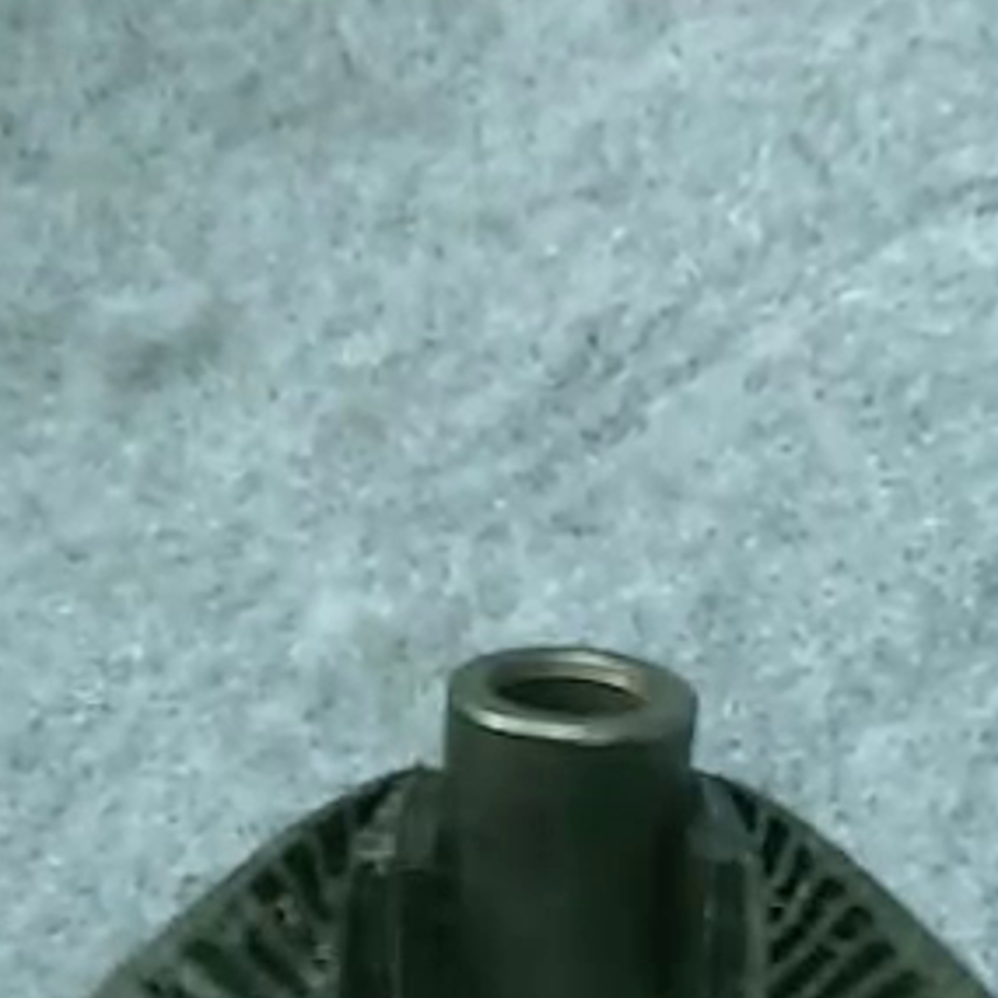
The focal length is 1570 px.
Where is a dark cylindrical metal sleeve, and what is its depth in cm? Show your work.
Pixel: (569, 740)
Endpoints: (451, 900), (671, 923)
Size in the image = √((671 - 451)² + (923 - 900)²) = 221 px
Physical size ≈ 1.6 cm
Depth = focal length × physical size / size in the image = 1570 × 1.6 / 221 = 11.4 cm
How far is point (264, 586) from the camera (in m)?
0.182
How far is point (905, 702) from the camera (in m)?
0.162
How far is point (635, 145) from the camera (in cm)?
18.3
